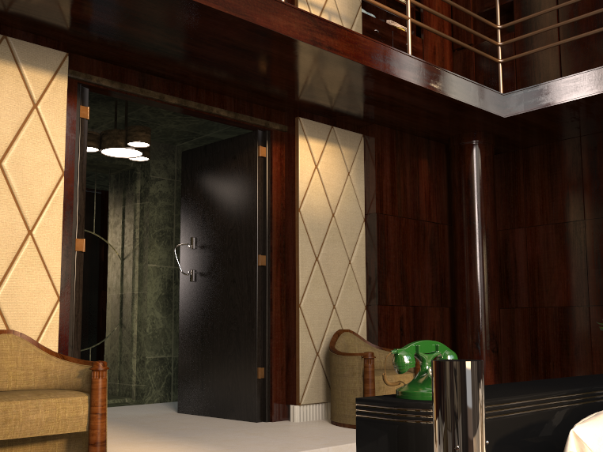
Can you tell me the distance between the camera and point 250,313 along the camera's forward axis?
425 cm

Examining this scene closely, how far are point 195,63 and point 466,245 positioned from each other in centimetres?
229

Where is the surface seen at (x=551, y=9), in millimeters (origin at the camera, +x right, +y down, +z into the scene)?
(1592, -1379, 4513)

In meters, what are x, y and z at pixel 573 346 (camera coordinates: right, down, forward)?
(1.92, 0.86, 4.95)

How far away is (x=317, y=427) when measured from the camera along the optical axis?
389 cm

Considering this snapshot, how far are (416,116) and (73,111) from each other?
218 centimetres

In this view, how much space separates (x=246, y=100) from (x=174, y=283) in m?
1.84

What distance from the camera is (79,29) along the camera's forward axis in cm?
327

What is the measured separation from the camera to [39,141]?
3.23m

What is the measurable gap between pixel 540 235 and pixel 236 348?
2467 millimetres

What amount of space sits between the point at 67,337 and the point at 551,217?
3529mm

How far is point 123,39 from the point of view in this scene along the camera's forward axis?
3374mm

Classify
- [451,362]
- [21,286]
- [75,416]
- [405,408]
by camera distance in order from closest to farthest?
[451,362] < [405,408] < [75,416] < [21,286]

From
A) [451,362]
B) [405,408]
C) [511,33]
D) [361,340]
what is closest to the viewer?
[451,362]

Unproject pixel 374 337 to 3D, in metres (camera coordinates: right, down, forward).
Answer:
(0.48, 0.73, 4.55)

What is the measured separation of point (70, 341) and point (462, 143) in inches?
118

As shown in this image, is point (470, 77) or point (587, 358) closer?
point (587, 358)

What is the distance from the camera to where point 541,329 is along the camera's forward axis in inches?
202

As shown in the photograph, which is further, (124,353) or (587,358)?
(124,353)

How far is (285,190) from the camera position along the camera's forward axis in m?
4.42

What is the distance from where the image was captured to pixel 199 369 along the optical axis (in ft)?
14.8

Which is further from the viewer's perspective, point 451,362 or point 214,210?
point 214,210

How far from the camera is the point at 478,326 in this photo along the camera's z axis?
476 cm
